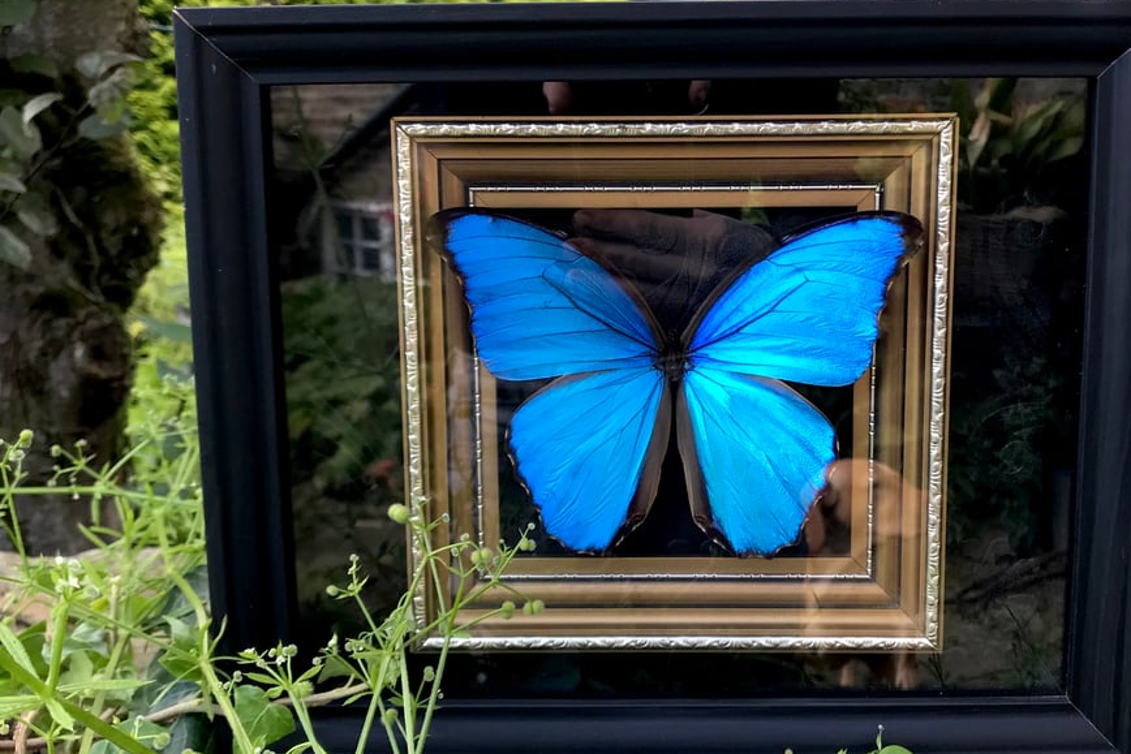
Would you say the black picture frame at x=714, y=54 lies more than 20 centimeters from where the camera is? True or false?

True.

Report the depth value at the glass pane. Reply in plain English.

The range from the camera to the glass pane is 34.0 centimeters.

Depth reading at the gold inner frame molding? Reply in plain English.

The camera's distance to the gold inner frame molding comes out to 34.2 centimeters.

